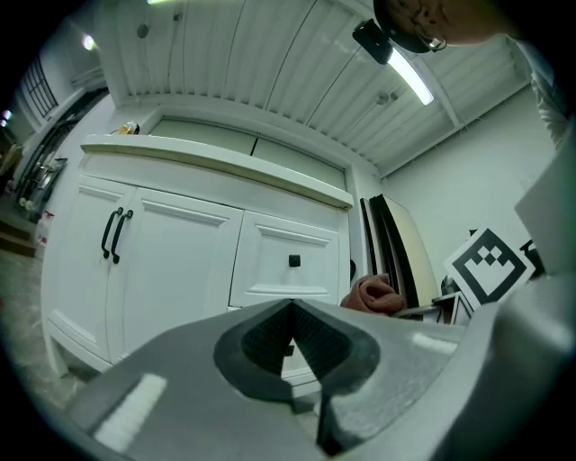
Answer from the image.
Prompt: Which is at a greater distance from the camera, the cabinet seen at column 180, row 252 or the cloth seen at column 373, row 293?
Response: When the cabinet seen at column 180, row 252 and the cloth seen at column 373, row 293 are compared by camera distance, the farther is the cabinet.

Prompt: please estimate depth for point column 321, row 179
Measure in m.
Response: Point column 321, row 179 sits 2.170 m from the camera.

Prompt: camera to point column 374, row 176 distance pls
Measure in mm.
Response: Looking through the camera, point column 374, row 176 is about 2455 mm away.

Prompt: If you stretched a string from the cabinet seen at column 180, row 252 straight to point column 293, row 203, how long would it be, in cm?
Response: The distance from the cabinet seen at column 180, row 252 to point column 293, row 203 is 31.9 cm.

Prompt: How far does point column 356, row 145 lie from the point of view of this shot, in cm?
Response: From the lens, point column 356, row 145 is about 212.0 cm away.

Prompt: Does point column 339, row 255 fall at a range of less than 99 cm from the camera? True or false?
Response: True

